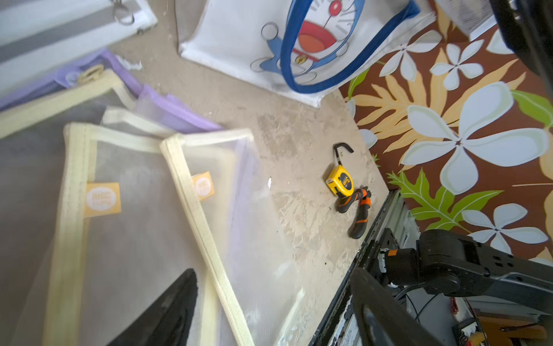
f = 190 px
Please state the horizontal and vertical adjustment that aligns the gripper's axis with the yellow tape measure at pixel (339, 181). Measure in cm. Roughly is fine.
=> 12 cm right; 10 cm down
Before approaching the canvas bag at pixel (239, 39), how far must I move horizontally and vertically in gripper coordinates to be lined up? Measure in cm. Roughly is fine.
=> 5 cm left; 12 cm up
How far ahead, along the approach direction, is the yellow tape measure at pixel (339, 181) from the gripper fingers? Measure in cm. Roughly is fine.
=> 26 cm
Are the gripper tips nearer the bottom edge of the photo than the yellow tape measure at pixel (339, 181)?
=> yes
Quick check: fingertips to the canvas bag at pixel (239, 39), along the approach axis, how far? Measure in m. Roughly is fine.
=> 0.25 m
